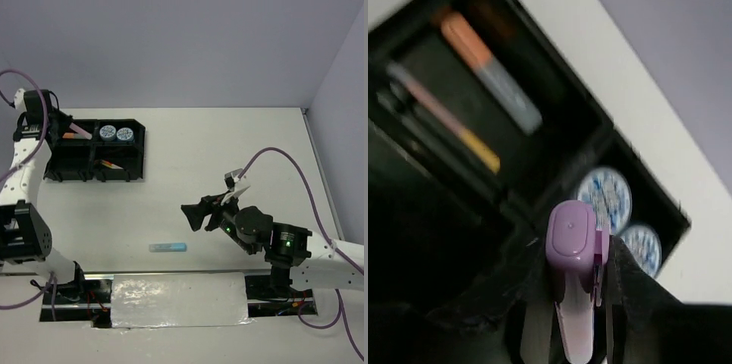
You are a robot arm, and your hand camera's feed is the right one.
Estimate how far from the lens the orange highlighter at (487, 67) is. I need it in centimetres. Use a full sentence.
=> The orange highlighter at (487, 67) lies at roughly 34.5 centimetres from the camera.
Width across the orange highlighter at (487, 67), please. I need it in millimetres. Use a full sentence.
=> The real-world width of the orange highlighter at (487, 67) is close to 24 millimetres.
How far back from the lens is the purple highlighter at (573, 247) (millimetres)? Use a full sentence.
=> From where the picture was taken, the purple highlighter at (573, 247) is about 117 millimetres away.
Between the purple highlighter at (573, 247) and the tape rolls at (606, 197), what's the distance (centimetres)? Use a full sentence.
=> The segment joining the purple highlighter at (573, 247) and the tape rolls at (606, 197) has a length of 24.1 centimetres.
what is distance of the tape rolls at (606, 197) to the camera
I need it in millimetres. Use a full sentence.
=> From where the picture was taken, the tape rolls at (606, 197) is about 357 millimetres away.
